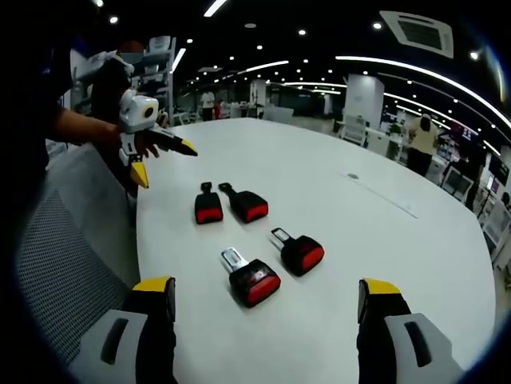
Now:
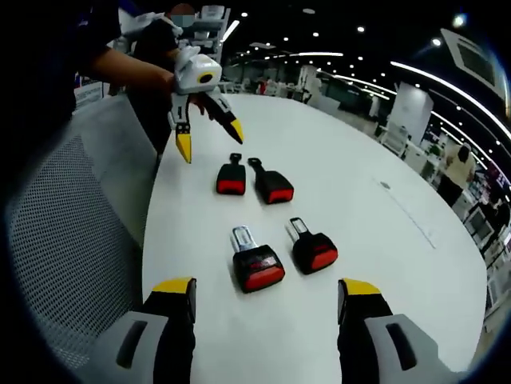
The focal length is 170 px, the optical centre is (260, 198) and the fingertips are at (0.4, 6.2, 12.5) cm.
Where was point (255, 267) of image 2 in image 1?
[251, 281]
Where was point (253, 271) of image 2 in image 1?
[251, 286]
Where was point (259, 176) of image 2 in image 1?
[233, 199]
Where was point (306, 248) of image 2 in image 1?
[293, 252]
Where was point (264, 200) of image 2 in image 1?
[243, 220]
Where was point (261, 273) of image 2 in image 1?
[258, 285]
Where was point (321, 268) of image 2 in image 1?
[312, 267]
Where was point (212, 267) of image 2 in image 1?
[212, 292]
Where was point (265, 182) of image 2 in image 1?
[239, 203]
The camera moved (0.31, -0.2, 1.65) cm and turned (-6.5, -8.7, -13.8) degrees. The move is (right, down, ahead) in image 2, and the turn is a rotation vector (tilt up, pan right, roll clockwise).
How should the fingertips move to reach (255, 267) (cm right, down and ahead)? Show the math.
Same point in image 1: (251, 281)
Lens distortion: too large to triangulate
Depth by eye ≈ 17.2 cm
Right of the camera ≈ -0.6 cm
Down from the camera ≈ 7.4 cm
Offset = (right, down, depth) − fingertips = (-0.6, 7.4, 17.2) − (0.4, 6.2, 12.5) = (-1.0, 1.2, 4.7) cm
Between the fingers? no
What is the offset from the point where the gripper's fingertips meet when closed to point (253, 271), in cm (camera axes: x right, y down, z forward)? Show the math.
Same point in image 1: (251, 286)
Lens distortion: too large to triangulate
Depth by eye ≈ 16.9 cm
Right of the camera ≈ -0.8 cm
Down from the camera ≈ 7.8 cm
Offset = (right, down, depth) − fingertips = (-0.8, 7.8, 16.9) − (0.4, 6.2, 12.5) = (-1.2, 1.6, 4.4) cm
Between the fingers? no
